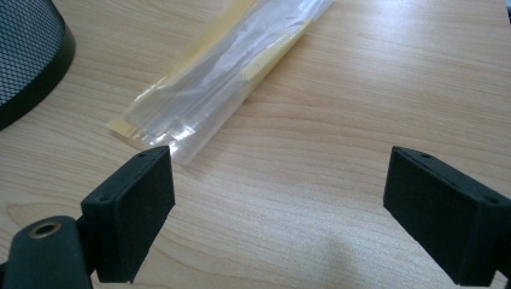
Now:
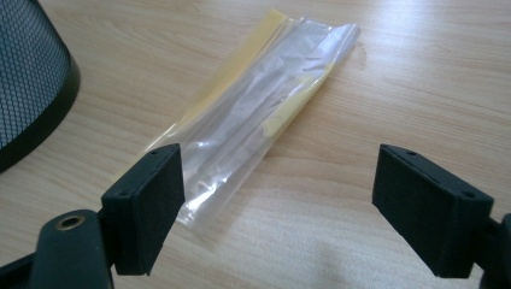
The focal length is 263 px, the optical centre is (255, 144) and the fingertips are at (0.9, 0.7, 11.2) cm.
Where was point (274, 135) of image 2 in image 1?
[251, 79]
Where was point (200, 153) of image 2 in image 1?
[185, 101]
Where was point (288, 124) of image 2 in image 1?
[266, 73]
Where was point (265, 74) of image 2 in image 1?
[248, 33]
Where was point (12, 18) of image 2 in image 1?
out of view
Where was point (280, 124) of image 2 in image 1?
[257, 70]
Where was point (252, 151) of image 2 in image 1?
[230, 92]
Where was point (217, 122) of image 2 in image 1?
[202, 75]
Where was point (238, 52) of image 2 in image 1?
[222, 16]
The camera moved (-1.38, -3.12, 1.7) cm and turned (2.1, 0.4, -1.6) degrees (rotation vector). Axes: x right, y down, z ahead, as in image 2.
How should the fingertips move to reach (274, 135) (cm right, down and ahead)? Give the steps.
In image 1: (251, 79)
Lens distortion: small
Corrected for the turn = (251, 79) rotated by (-2.1, -0.4, 1.6) degrees = (251, 89)
Parallax in y = 89 - 135 = -46 px
Pixels from centre = 89 - 144 = -55 px
Depth = (focal length * move down - pixels from centre * move ahead) / parallax = (263 * (-3.12) - (-55) * 1.7) / (-46) = (-820.56 - (-93.5)) / (-46) = -727.06 / (-46) = 15.8 cm
Right of the camera = (x - centre x) * depth / focal length = (274 - 255) * 15.8 / 263 = 1.1 cm
Down from the camera = (y - centre y) * depth / focal length = (135 - 144) * 15.8 / 263 = -0.5 cm
From the fingertips = (right, down, depth) - fingertips = (1.1, -0.5, 15.8) - (0.9, 0.7, 11.2) = (0.2, -1.2, 4.6) cm
Between the fingers? no
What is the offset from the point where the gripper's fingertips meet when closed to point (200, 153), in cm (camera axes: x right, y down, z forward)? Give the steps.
In image 1: (185, 101)
Lens distortion: small
Corrected for the turn = (185, 101) rotated by (-2.1, -0.4, 1.6) degrees = (185, 109)
Parallax in y = 109 - 153 = -44 px
Pixels from centre = 109 - 144 = -35 px
Depth = (focal length * move down - pixels from centre * move ahead) / parallax = (263 * (-3.12) - (-35) * 1.7) / (-44) = (-820.56 - (-59.5)) / (-44) = -761.06 / (-44) = 17.3 cm
Right of the camera = (x - centre x) * depth / focal length = (200 - 255) * 17.3 / 263 = -3.6 cm
Down from the camera = (y - centre y) * depth / focal length = (153 - 144) * 17.3 / 263 = 0.6 cm
From the fingertips = (right, down, depth) - fingertips = (-3.6, 0.6, 17.3) - (0.9, 0.7, 11.2) = (-4.5, -0.1, 6.1) cm
Between the fingers? no
